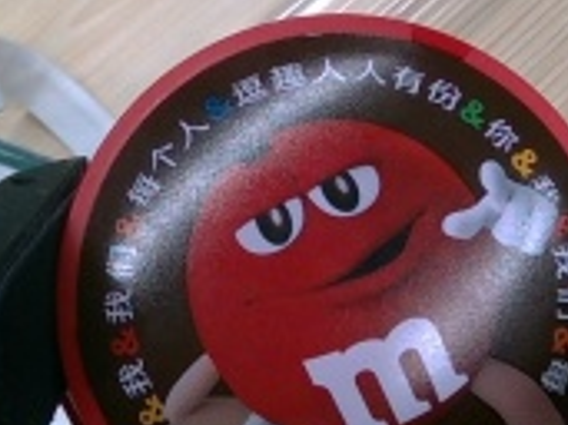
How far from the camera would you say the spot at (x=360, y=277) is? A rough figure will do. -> 8 centimetres.
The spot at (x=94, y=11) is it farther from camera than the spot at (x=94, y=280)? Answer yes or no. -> Yes.
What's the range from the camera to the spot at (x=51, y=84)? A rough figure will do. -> 31 centimetres.
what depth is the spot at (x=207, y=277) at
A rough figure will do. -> 8 centimetres.
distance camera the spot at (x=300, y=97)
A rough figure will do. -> 9 centimetres.
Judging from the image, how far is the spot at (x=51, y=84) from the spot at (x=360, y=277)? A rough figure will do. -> 26 centimetres.
